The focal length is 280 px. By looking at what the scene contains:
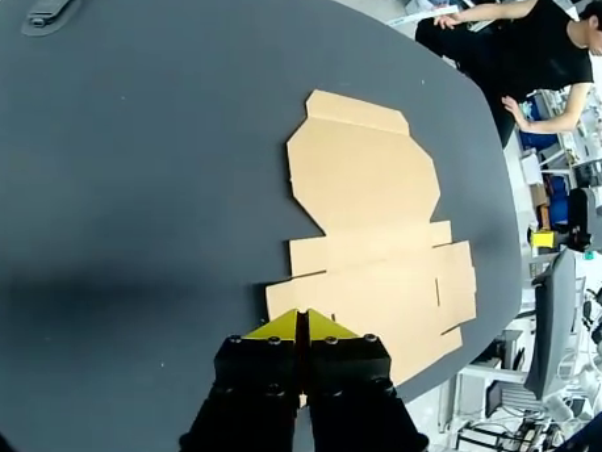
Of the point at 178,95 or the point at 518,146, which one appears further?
the point at 518,146

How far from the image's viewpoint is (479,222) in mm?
472

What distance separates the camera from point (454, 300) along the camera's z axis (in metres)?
0.389

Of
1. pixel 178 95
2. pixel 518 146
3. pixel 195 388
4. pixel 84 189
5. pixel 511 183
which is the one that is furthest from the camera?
pixel 518 146

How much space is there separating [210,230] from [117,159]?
0.111 metres

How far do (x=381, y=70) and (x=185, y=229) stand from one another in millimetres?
391

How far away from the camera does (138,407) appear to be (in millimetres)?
180

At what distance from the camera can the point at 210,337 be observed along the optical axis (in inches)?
8.89

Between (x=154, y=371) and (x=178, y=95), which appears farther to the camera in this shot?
(x=178, y=95)

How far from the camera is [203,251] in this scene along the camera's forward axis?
23.5 centimetres

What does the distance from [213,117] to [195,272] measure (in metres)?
0.152

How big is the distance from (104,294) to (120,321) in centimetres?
2.6

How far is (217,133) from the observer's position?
0.837 ft

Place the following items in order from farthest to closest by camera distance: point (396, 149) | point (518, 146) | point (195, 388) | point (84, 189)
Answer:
point (518, 146) > point (396, 149) > point (195, 388) > point (84, 189)

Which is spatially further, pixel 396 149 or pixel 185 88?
pixel 396 149

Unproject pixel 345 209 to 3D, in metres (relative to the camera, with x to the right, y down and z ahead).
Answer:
(0.050, -0.019, 0.312)

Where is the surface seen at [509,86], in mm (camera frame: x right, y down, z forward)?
(924, -604, 852)

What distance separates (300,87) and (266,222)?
6.90 inches

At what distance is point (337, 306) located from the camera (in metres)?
0.289

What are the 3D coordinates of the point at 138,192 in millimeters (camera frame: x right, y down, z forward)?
(-142, -28, 213)

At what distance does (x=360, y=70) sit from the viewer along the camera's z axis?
1.219 ft

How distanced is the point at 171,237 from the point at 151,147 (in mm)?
85

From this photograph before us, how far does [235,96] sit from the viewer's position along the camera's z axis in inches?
10.60
